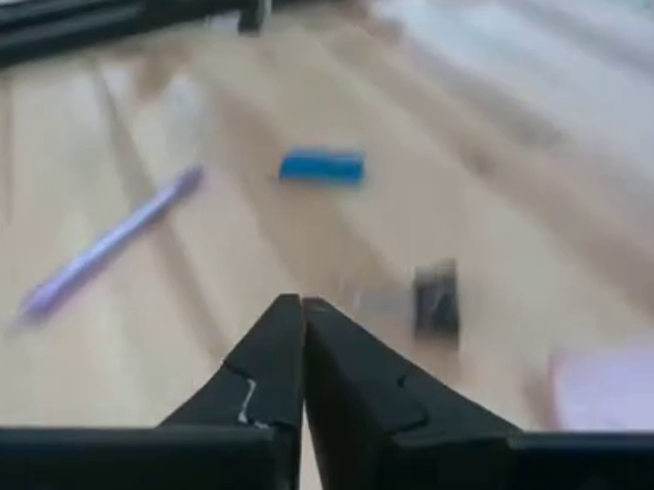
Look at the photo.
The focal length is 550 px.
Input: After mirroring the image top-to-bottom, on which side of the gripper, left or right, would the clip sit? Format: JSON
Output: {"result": "right"}
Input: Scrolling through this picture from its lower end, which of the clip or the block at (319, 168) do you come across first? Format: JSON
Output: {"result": "the clip"}
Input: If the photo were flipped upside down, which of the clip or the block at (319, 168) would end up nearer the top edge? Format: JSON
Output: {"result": "the clip"}
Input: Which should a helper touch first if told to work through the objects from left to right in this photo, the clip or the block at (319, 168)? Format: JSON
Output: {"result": "the block"}
